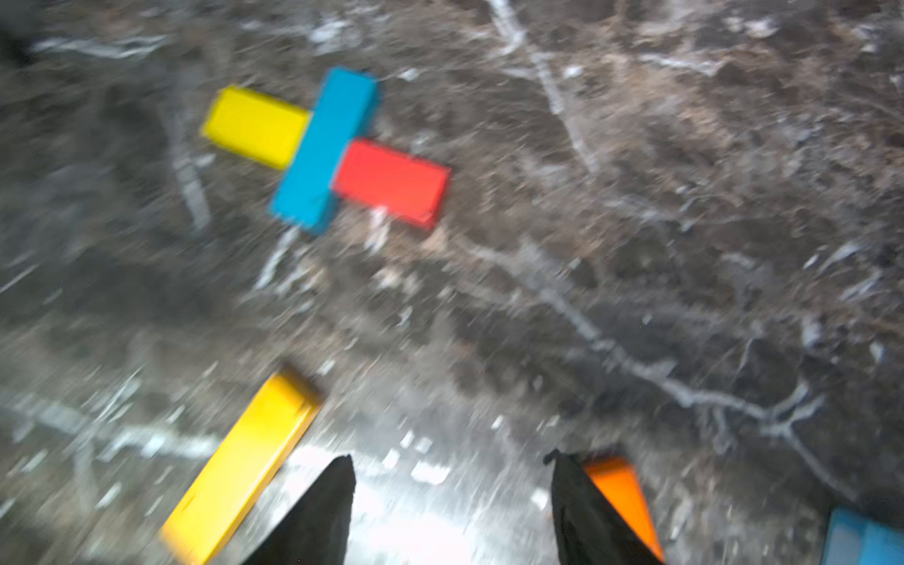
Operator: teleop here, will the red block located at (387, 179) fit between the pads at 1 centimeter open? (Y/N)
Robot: N
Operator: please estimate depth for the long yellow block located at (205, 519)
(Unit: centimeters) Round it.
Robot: approx. 16 centimeters
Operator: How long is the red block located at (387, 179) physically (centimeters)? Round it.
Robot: approx. 6 centimeters
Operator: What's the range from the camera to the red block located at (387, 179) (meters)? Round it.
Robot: approx. 0.18 meters
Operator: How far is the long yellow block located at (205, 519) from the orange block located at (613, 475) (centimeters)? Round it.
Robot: approx. 20 centimeters
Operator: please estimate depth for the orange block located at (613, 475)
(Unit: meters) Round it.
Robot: approx. 0.15 meters
